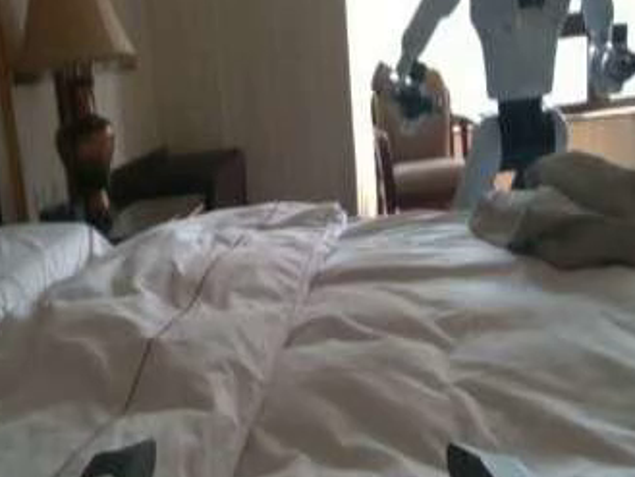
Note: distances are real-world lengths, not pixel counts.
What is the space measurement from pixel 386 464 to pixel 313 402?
0.498ft

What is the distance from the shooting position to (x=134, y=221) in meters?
2.26

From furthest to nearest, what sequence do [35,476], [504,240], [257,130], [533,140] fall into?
1. [257,130]
2. [533,140]
3. [504,240]
4. [35,476]

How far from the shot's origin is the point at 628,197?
1.40 meters

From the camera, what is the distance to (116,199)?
105.47 inches

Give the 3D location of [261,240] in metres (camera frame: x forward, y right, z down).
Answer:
(1.475, -0.136, 0.005)

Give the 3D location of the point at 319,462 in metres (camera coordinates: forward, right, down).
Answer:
(0.756, 0.000, 0.203)

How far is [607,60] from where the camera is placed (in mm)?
1831

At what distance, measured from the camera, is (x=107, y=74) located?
3005 millimetres

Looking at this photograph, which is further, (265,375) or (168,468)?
(265,375)

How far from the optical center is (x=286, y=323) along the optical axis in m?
1.09

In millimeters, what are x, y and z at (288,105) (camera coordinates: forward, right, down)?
(3597, -177, -566)

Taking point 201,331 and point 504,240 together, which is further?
point 504,240

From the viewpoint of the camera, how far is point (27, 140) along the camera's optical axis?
2.24 m

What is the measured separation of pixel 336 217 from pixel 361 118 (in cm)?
208.7

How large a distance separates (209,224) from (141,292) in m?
0.52

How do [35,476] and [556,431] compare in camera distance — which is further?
[556,431]

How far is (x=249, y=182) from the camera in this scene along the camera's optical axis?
11.954 feet

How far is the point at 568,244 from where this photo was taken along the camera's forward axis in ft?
4.30

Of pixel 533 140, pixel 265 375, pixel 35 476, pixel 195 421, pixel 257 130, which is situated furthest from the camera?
pixel 257 130

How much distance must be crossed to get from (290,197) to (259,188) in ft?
0.60

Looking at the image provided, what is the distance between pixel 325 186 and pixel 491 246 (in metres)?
2.15

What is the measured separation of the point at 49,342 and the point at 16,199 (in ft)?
4.50
